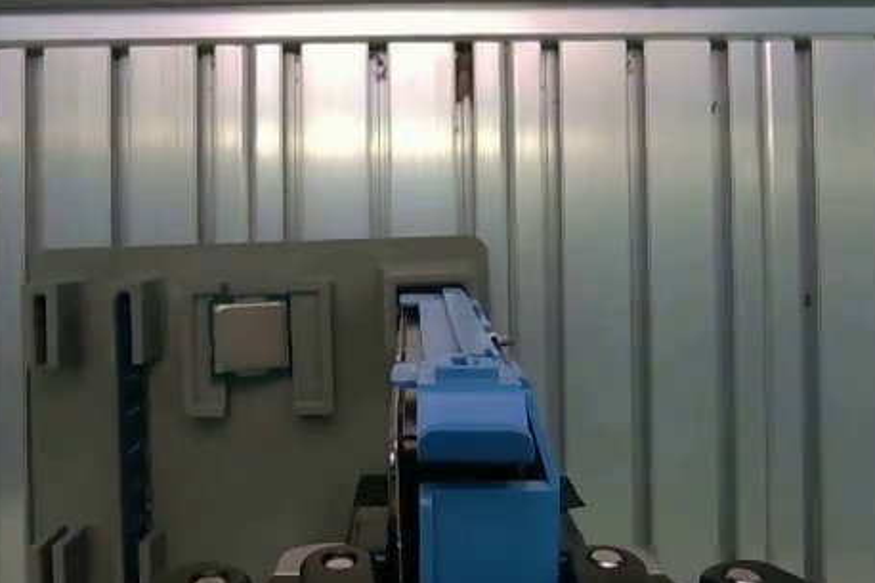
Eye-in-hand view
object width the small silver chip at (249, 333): 3 cm
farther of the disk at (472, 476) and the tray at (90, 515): The tray
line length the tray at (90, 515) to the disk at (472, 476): 28 cm
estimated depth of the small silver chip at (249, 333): 33 cm
